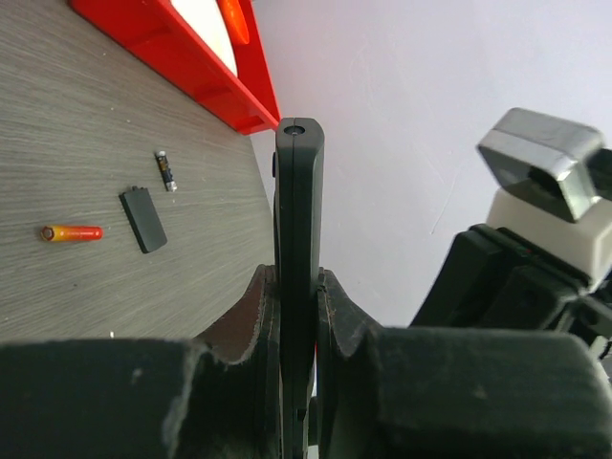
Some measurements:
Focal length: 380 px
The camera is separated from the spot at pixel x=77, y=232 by 0.251 meters.
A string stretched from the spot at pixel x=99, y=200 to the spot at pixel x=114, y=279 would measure 0.064 meters.
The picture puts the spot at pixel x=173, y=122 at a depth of 0.451 meters.
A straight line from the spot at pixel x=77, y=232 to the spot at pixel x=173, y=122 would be 0.240 meters long.
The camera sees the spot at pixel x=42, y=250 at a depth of 0.232 meters.
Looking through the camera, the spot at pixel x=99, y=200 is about 0.293 meters away.
